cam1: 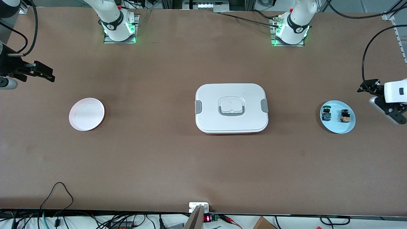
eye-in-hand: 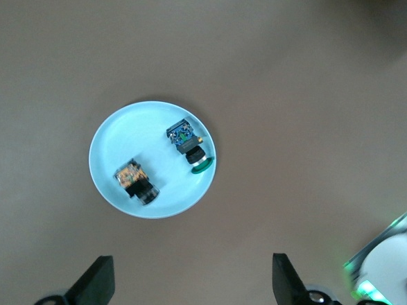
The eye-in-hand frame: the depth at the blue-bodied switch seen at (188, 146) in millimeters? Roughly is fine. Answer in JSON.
{"value_mm": 388}
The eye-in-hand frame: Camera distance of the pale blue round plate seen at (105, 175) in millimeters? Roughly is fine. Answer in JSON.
{"value_mm": 408}
